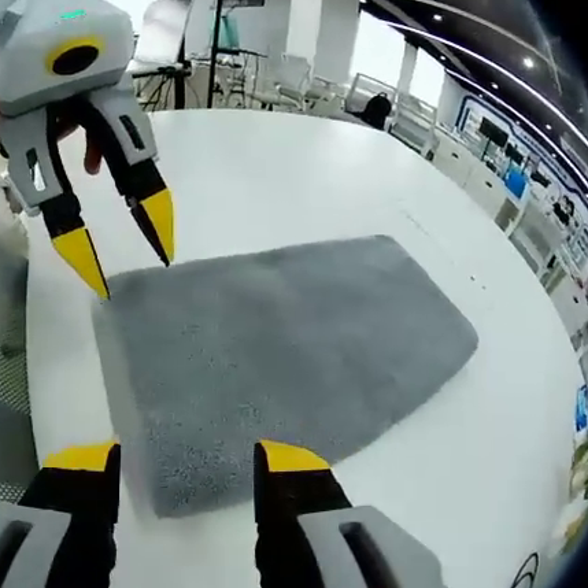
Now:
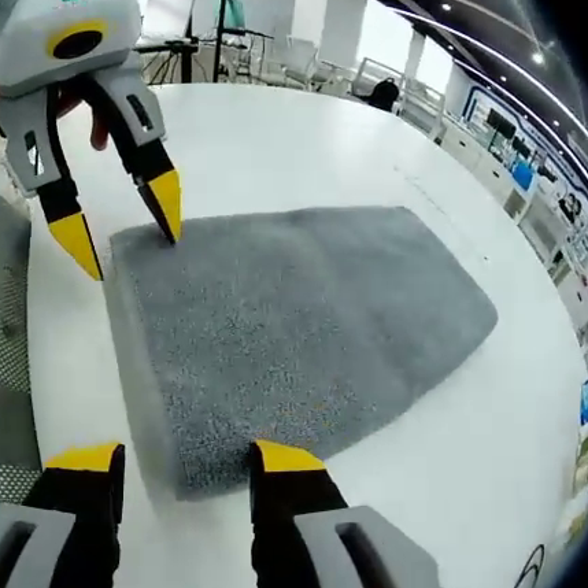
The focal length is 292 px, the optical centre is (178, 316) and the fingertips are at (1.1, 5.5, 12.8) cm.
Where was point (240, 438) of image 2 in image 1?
[211, 467]
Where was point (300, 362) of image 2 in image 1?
[276, 393]
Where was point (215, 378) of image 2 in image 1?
[194, 410]
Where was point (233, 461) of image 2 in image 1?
[205, 487]
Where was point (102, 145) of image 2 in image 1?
[95, 169]
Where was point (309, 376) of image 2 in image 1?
[278, 411]
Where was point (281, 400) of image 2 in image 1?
[249, 435]
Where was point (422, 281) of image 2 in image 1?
[402, 309]
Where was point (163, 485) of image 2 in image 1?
[149, 504]
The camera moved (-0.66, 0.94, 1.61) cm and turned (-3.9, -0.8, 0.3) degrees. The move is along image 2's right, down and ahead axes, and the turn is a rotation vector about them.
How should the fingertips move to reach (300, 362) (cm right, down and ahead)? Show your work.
Match in image 1: (276, 393)
Lens distortion: too large to triangulate
Estimated depth ≈ 16.5 cm
Right of the camera ≈ 7.5 cm
Down from the camera ≈ 2.8 cm
Offset = (right, down, depth) - fingertips = (7.5, 2.8, 16.5) - (1.1, 5.5, 12.8) = (6.4, -2.7, 3.7) cm
Between the fingers? no
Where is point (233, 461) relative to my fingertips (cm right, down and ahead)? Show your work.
Match in image 1: (205, 487)
Lens distortion: too large to triangulate
Estimated depth ≈ 13.3 cm
Right of the camera ≈ 2.8 cm
Down from the camera ≈ 7.3 cm
Offset = (right, down, depth) - fingertips = (2.8, 7.3, 13.3) - (1.1, 5.5, 12.8) = (1.7, 1.8, 0.5) cm
Between the fingers? no
